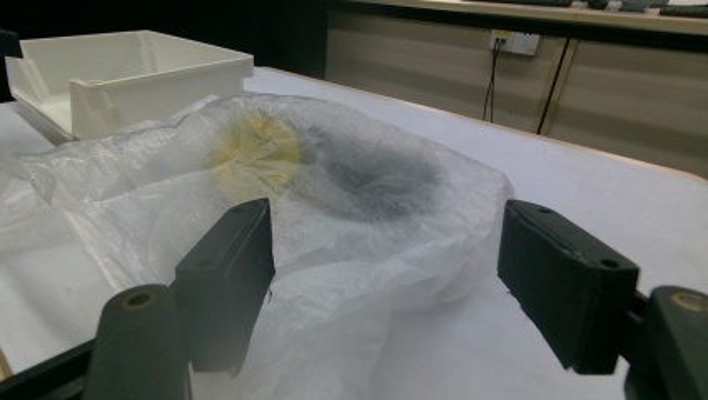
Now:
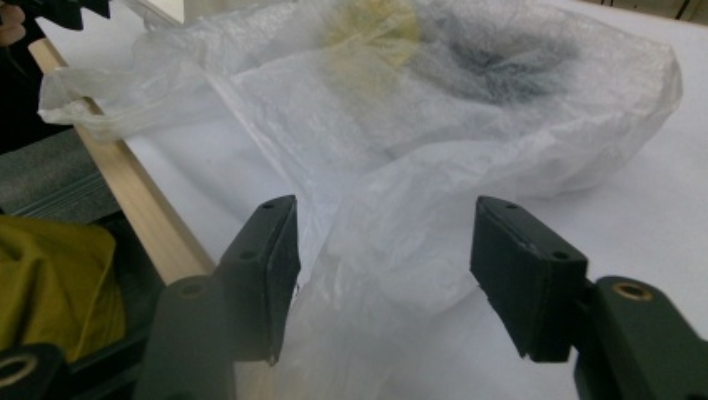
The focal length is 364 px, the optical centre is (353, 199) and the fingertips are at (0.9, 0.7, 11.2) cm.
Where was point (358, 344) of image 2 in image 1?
out of view
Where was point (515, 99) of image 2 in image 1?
[383, 218]
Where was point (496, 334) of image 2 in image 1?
out of view
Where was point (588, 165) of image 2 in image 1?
[453, 280]
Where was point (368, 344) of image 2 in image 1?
out of view
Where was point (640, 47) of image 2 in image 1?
[479, 173]
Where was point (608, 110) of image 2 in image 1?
[457, 232]
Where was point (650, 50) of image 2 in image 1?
[486, 176]
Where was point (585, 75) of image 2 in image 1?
[438, 198]
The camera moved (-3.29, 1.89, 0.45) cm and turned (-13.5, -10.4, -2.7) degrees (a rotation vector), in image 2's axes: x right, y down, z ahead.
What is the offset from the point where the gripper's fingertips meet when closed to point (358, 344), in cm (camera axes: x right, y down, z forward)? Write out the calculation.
Match in image 1: out of view, so can't triangulate
Depth ≈ 14.5 cm
Right of the camera = (x − centre x) × depth / focal length = (358 − 353) × 14.5 / 364 = 0.2 cm
Down from the camera = (y − centre y) × depth / focal length = (344 − 199) × 14.5 / 364 = 5.8 cm
From the fingertips = (right, down, depth) − fingertips = (0.2, 5.8, 14.5) − (0.9, 0.7, 11.2) = (-0.7, 5.1, 3.3) cm
Between the fingers? no
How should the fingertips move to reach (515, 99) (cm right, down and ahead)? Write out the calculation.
Match in image 1: (383, 218)
Lens distortion: small
With the camera's turn undone = (383, 218) rotated by (13.5, 10.4, 2.7) degrees = (454, 134)
Shift in x = 454 − 515 = -61 px
Pixels from centre = 454 − 353 = 101 px
Depth = (focal length × move right − pixels from centre × move ahead) / shift = (364 × (-3.29) − 101 × 0.45) / (-61) = (-1197.56 − 45.45) / (-61) = -1243.01 / (-61) = 20.4 cm
Right of the camera = (x − centre x) × depth / focal length = (515 − 353) × 20.4 / 364 = 9.1 cm
Down from the camera = (y − centre y) × depth / focal length = (99 − 199) × 20.4 / 364 = -5.6 cm
From the fingertips = (right, down, depth) − fingertips = (9.1, -5.6, 20.4) − (0.9, 0.7, 11.2) = (8.2, -6.3, 9.2) cm
Between the fingers? no
